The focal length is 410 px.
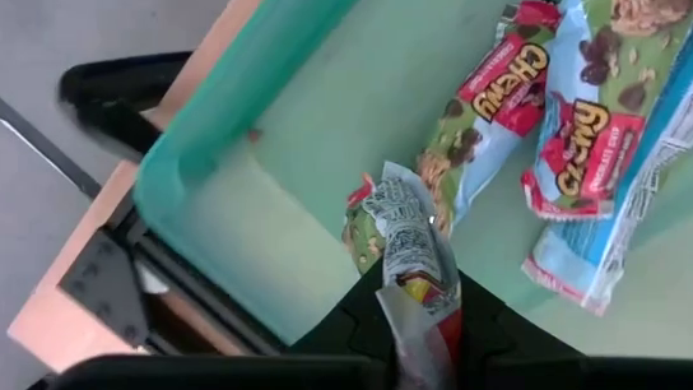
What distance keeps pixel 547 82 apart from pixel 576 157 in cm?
2.9

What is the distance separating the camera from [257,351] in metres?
0.225

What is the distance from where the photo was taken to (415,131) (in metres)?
0.189

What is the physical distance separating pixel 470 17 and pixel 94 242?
0.228 meters

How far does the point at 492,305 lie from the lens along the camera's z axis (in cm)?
7.2

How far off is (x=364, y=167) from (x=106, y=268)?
161 millimetres

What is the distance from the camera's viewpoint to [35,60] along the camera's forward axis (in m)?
1.099

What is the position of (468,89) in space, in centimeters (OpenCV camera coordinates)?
(4.9, -4.2, 16.4)

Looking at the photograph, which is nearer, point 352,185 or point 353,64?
point 353,64

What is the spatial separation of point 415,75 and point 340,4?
4.3 cm

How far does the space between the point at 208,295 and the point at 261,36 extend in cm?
15.2

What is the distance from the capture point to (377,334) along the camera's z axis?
0.063 metres

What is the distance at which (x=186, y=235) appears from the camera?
0.172 meters

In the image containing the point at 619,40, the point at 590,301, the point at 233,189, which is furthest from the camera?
the point at 233,189

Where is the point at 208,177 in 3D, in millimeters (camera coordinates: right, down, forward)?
(-65, -8, 197)

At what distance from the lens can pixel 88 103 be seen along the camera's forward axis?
0.189 metres

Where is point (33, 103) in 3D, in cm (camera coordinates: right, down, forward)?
(-83.9, -24.4, 114.0)

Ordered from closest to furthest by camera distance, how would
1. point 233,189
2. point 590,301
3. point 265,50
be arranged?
point 265,50 → point 590,301 → point 233,189

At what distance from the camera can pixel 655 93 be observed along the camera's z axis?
125 mm

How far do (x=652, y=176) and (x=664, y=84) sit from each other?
36 mm

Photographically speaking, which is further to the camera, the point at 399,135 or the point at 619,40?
the point at 399,135

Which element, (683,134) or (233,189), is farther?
(233,189)

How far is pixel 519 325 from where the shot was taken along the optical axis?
0.212 ft
